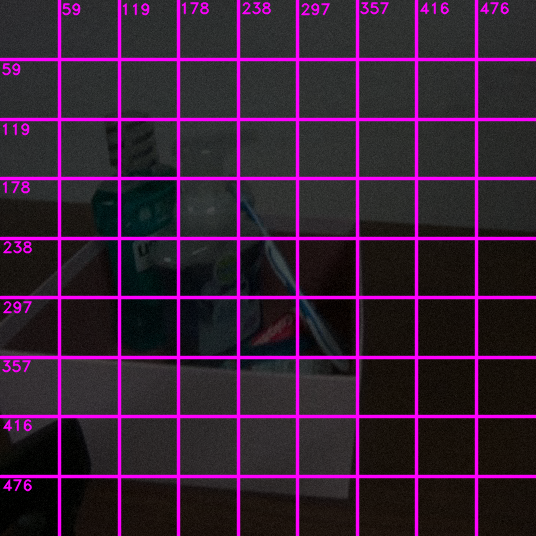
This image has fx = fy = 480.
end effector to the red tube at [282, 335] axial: 24 cm
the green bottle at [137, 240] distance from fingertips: 27 cm
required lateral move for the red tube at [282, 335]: left
